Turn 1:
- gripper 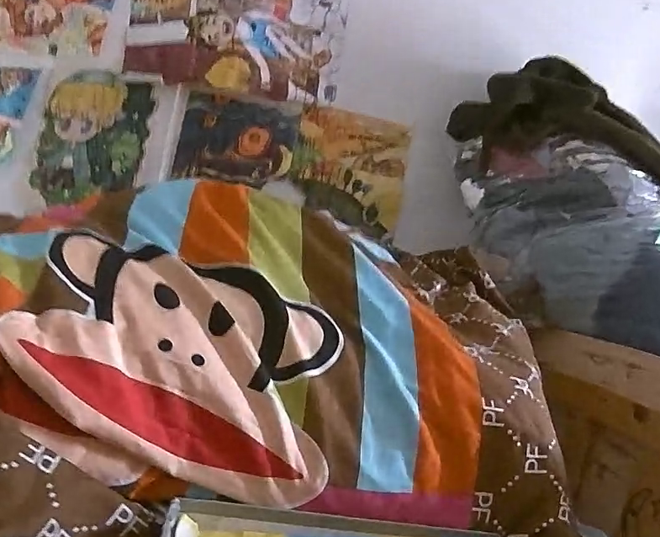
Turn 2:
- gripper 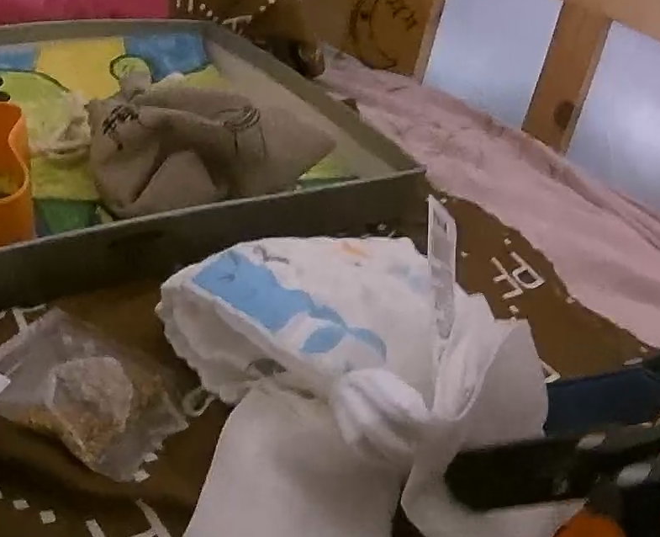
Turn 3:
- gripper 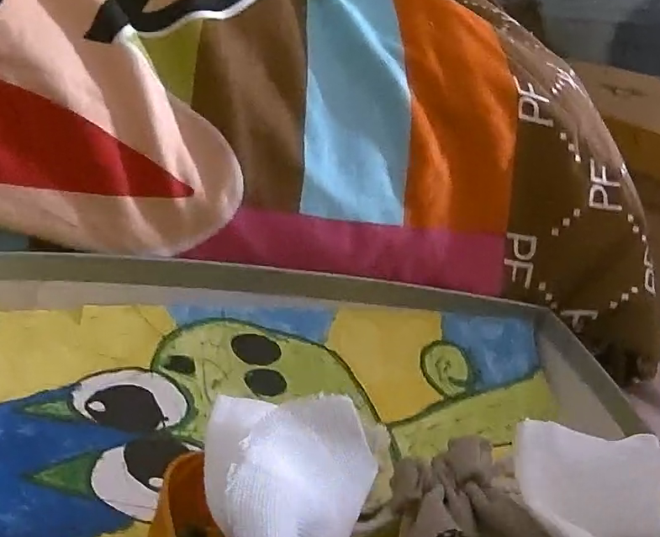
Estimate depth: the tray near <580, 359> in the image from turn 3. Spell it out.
Thirty-six centimetres

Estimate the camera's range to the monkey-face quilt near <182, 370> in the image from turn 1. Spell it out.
Sixty centimetres

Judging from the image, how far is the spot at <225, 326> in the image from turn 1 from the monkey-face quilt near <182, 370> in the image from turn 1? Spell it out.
Eight centimetres

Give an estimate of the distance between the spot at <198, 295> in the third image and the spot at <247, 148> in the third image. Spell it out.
Eight centimetres

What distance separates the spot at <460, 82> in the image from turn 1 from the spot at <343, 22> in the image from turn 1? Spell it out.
Thirty-two centimetres

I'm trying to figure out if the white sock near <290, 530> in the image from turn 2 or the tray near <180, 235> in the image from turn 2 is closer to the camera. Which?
The white sock

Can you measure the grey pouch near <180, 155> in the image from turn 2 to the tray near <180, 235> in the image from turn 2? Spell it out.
Five centimetres

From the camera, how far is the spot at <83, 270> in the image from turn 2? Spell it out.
Twenty-three centimetres

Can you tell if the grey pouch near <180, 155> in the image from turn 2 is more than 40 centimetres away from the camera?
No

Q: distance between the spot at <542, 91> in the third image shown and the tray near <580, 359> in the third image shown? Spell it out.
Eighteen centimetres

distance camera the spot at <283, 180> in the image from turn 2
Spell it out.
Twenty-nine centimetres

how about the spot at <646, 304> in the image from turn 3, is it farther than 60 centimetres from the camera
No

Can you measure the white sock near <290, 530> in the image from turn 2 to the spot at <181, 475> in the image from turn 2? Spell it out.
Four centimetres

